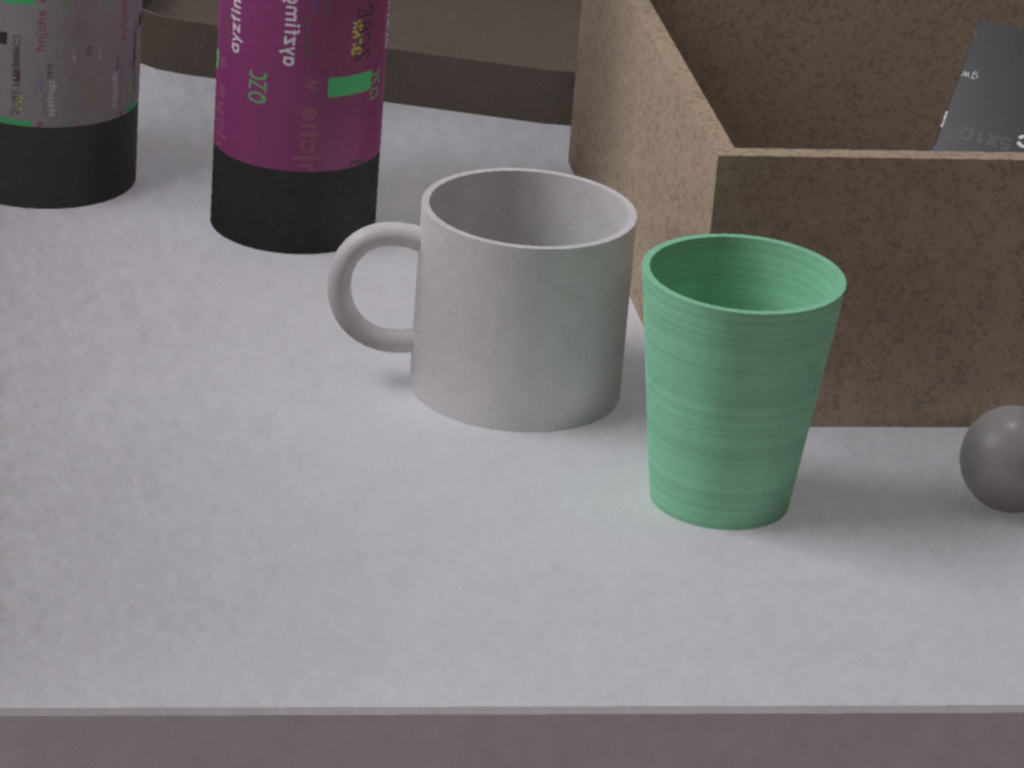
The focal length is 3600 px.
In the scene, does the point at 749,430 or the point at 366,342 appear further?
the point at 366,342

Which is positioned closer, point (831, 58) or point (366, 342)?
point (366, 342)

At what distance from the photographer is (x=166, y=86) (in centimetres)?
180.6

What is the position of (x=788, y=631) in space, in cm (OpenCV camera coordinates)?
(10.2, 9.1, 132.8)

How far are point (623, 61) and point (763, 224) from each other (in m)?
0.195

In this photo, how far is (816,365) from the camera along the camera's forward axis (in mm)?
1378

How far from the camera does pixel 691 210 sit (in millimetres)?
1482

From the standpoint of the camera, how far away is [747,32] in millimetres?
1729

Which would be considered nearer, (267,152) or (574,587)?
(574,587)

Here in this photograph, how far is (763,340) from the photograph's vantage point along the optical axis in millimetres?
1356

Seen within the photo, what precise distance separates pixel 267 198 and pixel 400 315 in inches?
3.62

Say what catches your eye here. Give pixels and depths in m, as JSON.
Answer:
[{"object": "mug", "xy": [508, 300], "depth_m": 1.444}]

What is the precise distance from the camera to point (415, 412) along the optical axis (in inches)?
58.16

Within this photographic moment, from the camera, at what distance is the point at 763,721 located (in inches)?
50.24

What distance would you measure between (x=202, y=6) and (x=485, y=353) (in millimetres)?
519

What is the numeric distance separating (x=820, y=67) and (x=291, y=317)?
0.332 meters

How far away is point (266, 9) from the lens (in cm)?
157.5

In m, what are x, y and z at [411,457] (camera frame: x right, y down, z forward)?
(-0.040, 0.029, 1.438)
